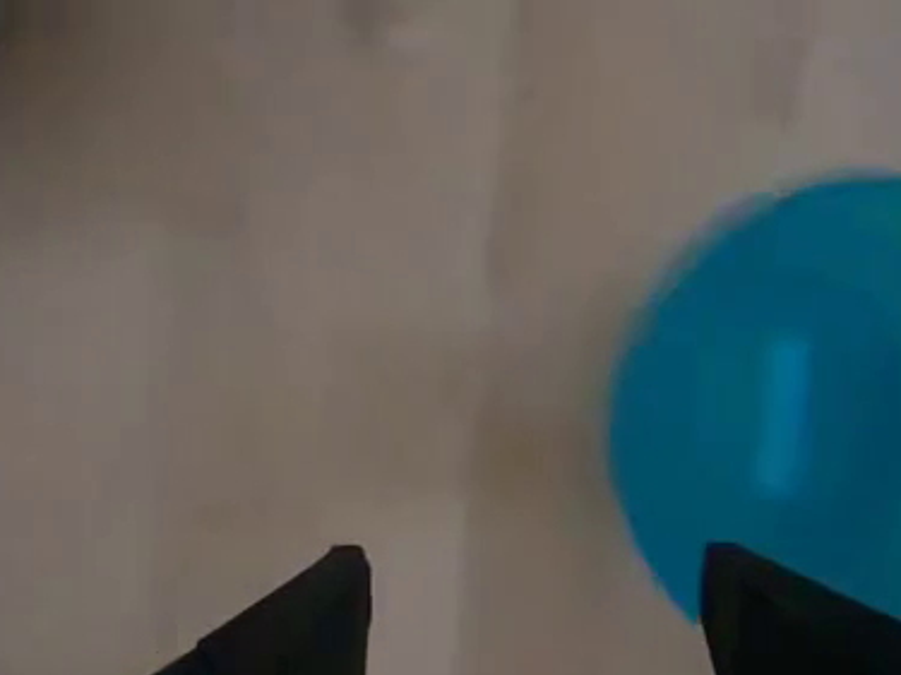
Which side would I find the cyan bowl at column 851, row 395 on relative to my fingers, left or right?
right
